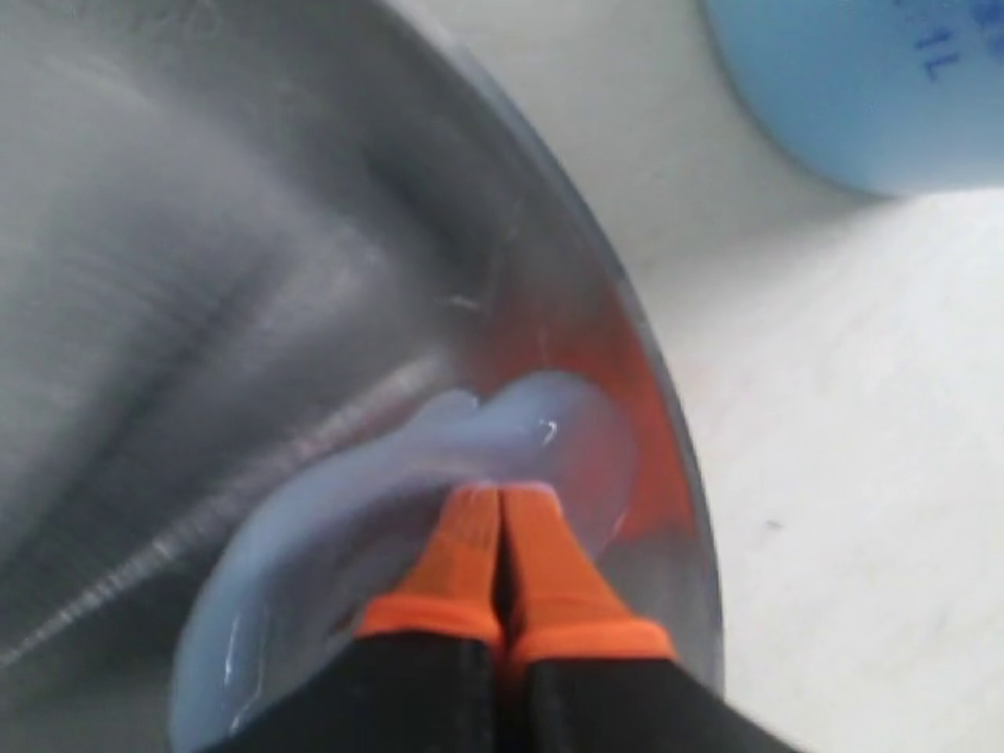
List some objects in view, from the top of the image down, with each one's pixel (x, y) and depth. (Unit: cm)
- blue plastic jug: [880, 96]; 10.8 cm
- metal bowl: [242, 242]; 10.6 cm

